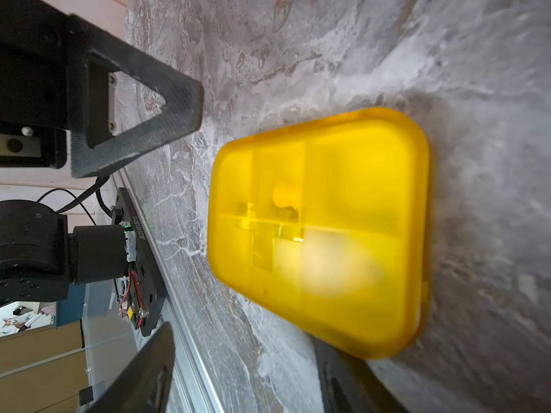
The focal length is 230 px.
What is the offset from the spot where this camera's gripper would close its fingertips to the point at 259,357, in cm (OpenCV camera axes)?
(0.2, 2.9, 3.4)

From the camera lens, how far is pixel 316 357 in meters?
0.099

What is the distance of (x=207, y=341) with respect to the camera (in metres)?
0.165

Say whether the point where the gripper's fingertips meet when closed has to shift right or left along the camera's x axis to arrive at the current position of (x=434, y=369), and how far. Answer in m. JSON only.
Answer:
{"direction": "right", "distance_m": 0.060}

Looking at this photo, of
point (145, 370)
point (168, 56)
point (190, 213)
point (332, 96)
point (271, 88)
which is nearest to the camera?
point (145, 370)

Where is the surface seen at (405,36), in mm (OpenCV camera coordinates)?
(43, -54, 84)

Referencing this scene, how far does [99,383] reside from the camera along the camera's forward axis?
0.434 metres

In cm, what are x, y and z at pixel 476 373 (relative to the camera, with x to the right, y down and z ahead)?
(5.5, 4.3, 7.2)

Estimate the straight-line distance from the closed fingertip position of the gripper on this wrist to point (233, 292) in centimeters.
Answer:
5.3

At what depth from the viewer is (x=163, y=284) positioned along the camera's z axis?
220 millimetres

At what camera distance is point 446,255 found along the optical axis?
77 mm

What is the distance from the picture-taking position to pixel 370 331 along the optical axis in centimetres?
7.5

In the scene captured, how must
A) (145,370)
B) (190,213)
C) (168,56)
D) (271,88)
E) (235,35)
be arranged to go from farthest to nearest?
1. (168,56)
2. (190,213)
3. (235,35)
4. (271,88)
5. (145,370)

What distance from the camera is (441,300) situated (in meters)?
0.077

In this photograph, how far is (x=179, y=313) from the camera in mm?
196

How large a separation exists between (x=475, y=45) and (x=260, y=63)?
0.305 ft

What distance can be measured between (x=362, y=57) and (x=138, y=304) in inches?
10.89

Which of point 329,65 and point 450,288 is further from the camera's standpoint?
point 329,65

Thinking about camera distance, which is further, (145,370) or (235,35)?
(235,35)

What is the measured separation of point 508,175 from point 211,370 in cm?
18.2

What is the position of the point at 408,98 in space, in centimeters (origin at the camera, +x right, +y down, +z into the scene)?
(4.4, -3.4, 8.3)

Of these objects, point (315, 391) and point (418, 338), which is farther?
point (315, 391)

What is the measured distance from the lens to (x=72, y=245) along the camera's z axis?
0.691ft

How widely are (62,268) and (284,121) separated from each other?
0.790 ft

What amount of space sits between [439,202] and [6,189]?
641 mm

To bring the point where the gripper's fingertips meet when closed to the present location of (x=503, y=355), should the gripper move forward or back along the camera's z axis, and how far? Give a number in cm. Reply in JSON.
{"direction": "back", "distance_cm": 2.6}
